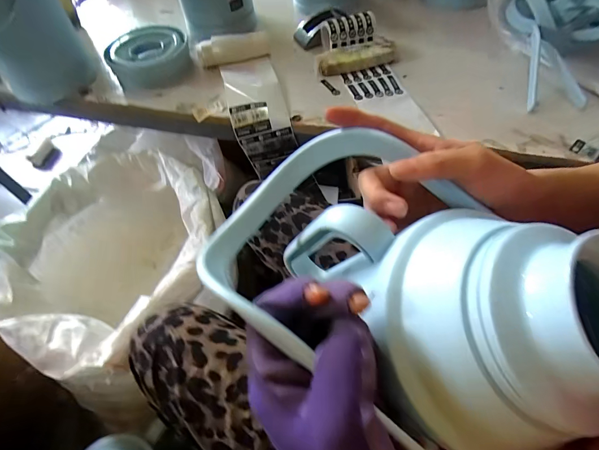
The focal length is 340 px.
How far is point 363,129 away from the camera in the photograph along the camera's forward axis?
0.860 ft

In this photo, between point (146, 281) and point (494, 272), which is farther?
point (146, 281)

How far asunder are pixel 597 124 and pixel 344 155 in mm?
487

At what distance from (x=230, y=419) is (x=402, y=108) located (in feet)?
1.682

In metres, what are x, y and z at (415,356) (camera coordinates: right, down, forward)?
(0.062, 0.070, 0.182)

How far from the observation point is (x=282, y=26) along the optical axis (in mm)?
821

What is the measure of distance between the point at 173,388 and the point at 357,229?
280 millimetres

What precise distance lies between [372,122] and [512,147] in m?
0.357

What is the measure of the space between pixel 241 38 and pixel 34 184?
1273 millimetres

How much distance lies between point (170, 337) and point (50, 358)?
204mm

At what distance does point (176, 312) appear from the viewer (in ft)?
1.342

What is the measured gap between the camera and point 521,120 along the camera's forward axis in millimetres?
534

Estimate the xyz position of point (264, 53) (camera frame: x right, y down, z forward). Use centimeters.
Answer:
(-6.8, -33.1, 65.8)

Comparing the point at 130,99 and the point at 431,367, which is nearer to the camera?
the point at 431,367

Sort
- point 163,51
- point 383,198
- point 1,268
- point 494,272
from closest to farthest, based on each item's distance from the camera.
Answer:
point 494,272
point 383,198
point 1,268
point 163,51

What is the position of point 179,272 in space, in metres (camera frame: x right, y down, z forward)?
(-0.182, 0.072, 0.515)

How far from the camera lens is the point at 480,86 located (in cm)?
59.7

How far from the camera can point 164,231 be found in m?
0.672

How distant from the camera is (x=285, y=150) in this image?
59.9 centimetres

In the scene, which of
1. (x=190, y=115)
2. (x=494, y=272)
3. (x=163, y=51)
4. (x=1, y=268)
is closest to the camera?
(x=494, y=272)

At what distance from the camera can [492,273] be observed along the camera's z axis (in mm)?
168

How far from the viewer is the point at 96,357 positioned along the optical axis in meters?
0.445

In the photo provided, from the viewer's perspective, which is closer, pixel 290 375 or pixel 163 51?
pixel 290 375
